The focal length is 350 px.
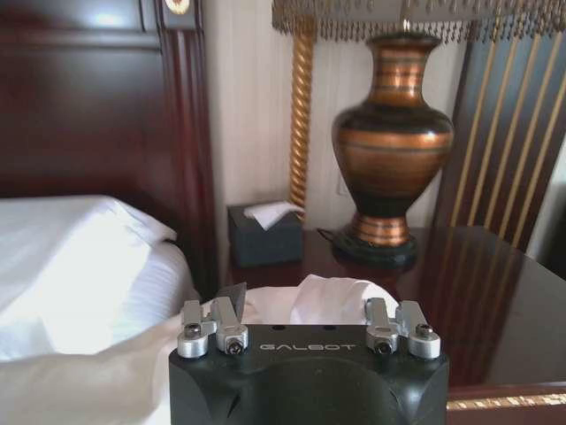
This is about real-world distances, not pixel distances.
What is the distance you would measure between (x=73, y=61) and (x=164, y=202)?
349 millimetres

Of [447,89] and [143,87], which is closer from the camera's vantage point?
[143,87]

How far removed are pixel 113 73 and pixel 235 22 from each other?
0.290 meters

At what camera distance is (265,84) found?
830 mm

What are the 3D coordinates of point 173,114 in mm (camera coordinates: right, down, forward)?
(-235, -224, 772)

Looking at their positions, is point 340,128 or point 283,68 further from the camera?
point 283,68

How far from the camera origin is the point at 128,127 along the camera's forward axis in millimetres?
773

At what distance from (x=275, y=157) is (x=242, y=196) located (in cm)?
13.6

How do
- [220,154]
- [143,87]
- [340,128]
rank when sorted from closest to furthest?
[340,128] → [143,87] → [220,154]

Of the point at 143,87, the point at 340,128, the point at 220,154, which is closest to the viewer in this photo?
the point at 340,128

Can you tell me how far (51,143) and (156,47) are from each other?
1.033ft

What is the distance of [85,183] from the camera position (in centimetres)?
80.7

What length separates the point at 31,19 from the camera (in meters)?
0.662

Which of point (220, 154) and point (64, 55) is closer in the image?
point (64, 55)

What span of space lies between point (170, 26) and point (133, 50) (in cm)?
9.4

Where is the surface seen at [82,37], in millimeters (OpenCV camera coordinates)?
(-391, -354, 684)

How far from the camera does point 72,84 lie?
2.352 feet

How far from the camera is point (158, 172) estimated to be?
0.827 meters

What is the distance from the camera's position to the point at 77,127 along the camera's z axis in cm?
75.3

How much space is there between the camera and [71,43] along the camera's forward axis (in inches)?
27.01

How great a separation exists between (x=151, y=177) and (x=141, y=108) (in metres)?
0.160

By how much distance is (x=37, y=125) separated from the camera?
73.5 centimetres

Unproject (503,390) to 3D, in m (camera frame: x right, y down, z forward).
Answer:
(0.311, 0.243, 0.476)
